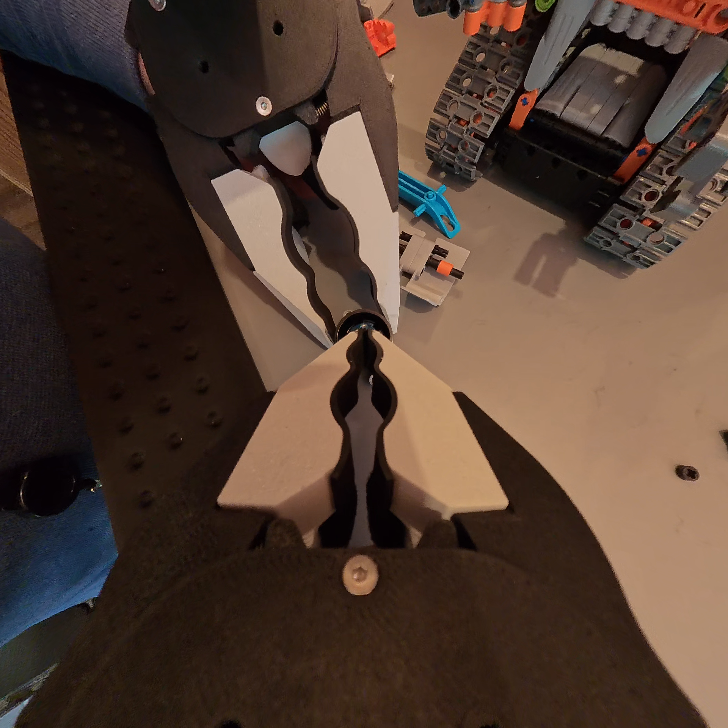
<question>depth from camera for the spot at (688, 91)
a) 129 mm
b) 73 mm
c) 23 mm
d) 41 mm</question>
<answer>a) 129 mm</answer>
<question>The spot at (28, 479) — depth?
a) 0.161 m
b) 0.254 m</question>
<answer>a) 0.161 m</answer>
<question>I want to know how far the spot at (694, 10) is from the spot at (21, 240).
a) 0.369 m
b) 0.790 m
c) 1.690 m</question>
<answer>a) 0.369 m</answer>
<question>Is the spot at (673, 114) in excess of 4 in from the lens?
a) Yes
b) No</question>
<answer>a) Yes</answer>
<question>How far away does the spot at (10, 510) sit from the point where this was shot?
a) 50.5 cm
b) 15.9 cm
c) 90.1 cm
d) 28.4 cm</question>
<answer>b) 15.9 cm</answer>
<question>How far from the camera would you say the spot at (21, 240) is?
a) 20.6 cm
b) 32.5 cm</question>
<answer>a) 20.6 cm</answer>
